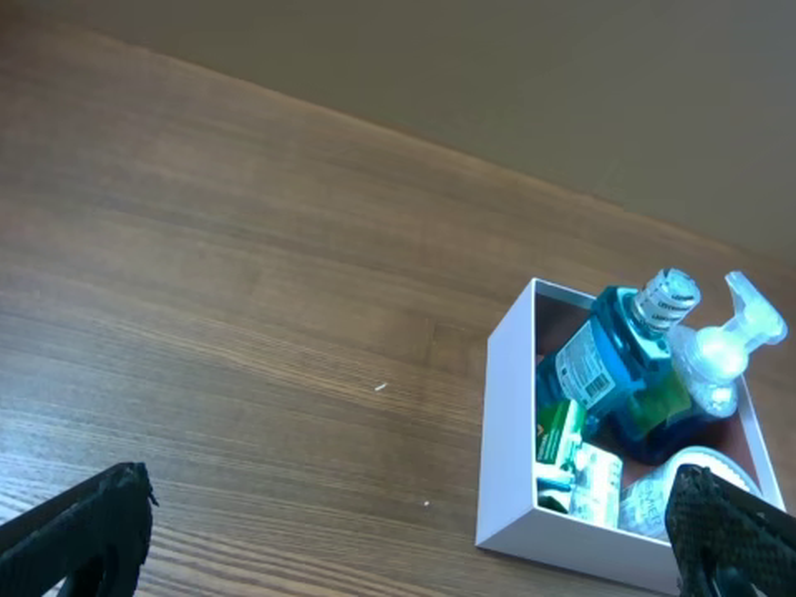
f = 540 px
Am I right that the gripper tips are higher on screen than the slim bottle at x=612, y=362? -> no
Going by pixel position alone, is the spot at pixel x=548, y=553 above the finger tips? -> no
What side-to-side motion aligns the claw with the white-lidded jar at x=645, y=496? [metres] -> right by 0.167 m
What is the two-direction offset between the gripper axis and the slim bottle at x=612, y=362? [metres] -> right by 0.144 m, down by 0.138 m
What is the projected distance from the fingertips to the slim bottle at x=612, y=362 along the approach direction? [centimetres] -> 25.8 cm
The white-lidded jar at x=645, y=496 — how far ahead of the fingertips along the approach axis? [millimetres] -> 211 mm
